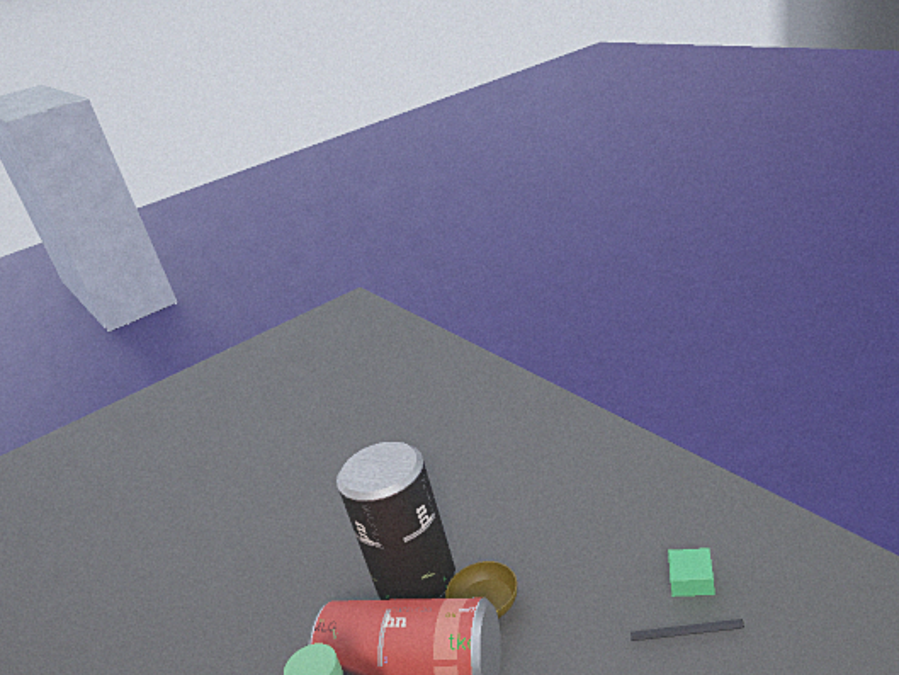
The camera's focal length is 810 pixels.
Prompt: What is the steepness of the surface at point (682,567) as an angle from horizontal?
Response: approx. 0°

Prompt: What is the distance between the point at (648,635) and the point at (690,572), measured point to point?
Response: approx. 6 centimetres

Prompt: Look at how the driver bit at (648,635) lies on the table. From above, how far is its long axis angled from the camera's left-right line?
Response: approx. 4°

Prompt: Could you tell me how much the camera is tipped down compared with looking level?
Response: approx. 28°

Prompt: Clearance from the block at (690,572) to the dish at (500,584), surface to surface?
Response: approx. 12 centimetres

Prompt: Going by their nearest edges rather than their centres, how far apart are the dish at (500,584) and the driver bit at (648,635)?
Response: approx. 9 centimetres

